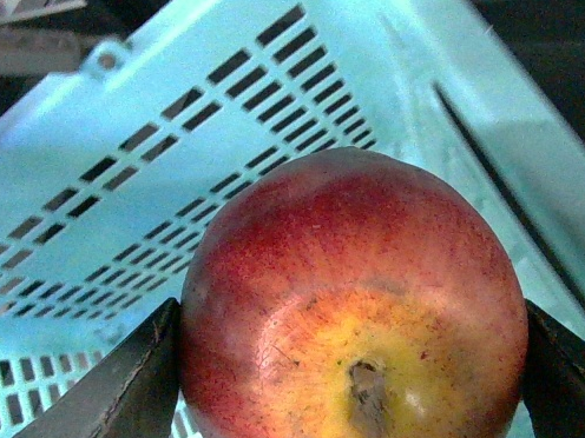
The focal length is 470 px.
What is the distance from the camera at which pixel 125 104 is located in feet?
0.717

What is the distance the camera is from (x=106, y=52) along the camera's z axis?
0.200 m

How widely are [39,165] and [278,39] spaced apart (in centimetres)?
12.9

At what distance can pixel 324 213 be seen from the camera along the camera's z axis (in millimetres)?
75

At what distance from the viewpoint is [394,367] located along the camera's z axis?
73 millimetres

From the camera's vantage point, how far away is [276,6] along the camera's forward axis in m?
0.210

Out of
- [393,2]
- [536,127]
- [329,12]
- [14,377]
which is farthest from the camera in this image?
[14,377]

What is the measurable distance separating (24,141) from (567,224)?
0.719 ft

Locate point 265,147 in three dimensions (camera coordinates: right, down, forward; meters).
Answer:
(-0.016, -0.044, 0.290)

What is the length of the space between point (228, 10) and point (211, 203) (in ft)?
0.452

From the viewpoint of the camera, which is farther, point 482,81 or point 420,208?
point 482,81

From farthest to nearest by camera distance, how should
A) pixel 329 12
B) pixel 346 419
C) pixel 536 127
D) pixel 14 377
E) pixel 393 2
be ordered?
pixel 14 377, pixel 329 12, pixel 393 2, pixel 536 127, pixel 346 419

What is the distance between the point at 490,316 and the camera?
2.95 inches

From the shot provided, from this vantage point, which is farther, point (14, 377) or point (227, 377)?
point (14, 377)

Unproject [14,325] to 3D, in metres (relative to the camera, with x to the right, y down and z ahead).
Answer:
(-0.184, 0.071, 0.316)

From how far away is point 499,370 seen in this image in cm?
7.7

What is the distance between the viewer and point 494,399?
7.7 cm

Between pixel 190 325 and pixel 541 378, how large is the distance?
64mm

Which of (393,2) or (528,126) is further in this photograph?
(393,2)

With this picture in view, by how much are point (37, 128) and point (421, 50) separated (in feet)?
0.551

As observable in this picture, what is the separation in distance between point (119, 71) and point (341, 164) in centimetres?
15.8

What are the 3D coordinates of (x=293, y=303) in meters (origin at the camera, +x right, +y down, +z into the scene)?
(0.000, 0.013, 0.073)

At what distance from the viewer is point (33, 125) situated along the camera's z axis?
210mm
